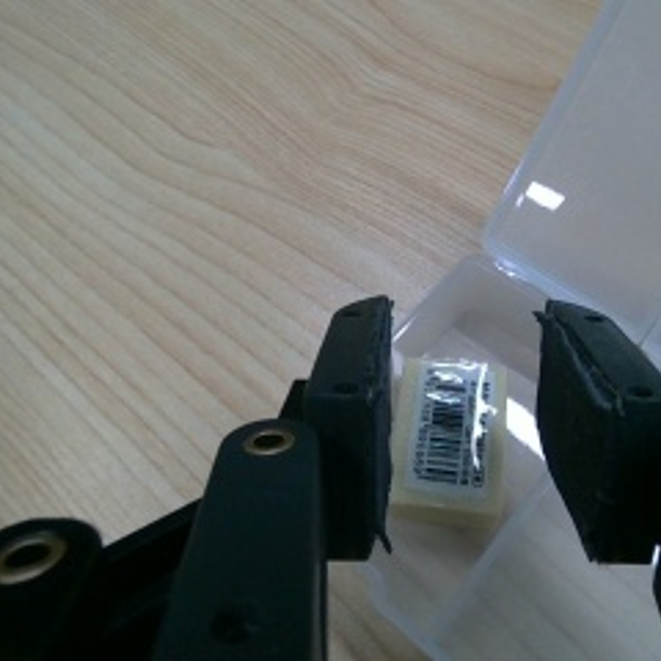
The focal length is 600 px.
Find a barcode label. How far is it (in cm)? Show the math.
Pixel: (455, 384)
Edge pixels: (444, 491), (459, 365)
Span in the image = √((459 − 444)² + (491 − 365)²) = 127 px
Actual span ≈ 2.7 cm
Depth = focal length × actual span / span in the image = 600 × 2.7 / 127 = 12.8 cm
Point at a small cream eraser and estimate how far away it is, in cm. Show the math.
Pixel: (450, 431)
Edge pixels: (445, 520), (451, 361)
Span in the image = √((451 − 445)² + (520 − 361)²) = 159 px
Actual span ≈ 3.3 cm
Depth = focal length × actual span / span in the image = 600 × 3.3 / 159 = 12.5 cm
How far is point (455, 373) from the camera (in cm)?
12.9
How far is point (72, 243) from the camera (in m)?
0.166
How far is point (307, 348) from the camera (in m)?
0.148
